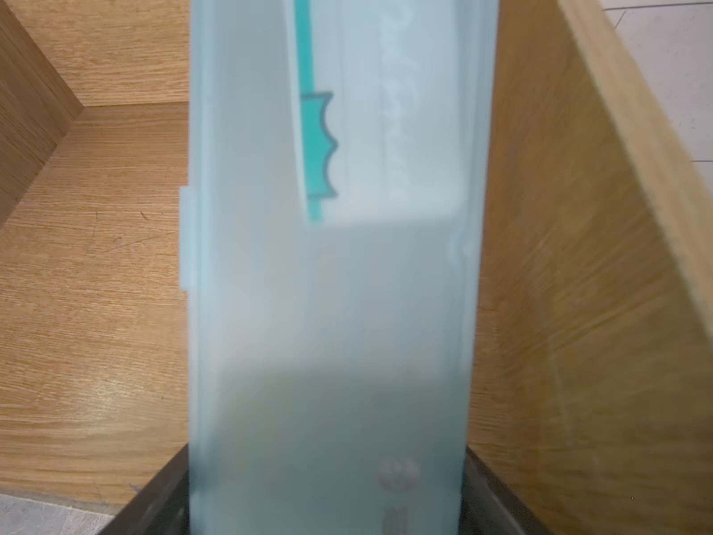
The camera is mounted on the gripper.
Along the camera's viewing axis, the point at (71, 362) is 0.14 m out.
Relative to the camera, the point at (354, 37) sits at a depth of 0.07 m.
The point at (103, 282) has a depth from the camera of 0.16 m.
Looking through the camera, the point at (34, 101) is about 0.20 m away.
In this image, the point at (8, 154) is behind the point at (501, 393) by roughly 0.06 m.
Between the point at (501, 393) and the point at (71, 362), the distance is 0.20 m.
In camera coordinates, the point at (394, 141) has a depth of 0.07 m.
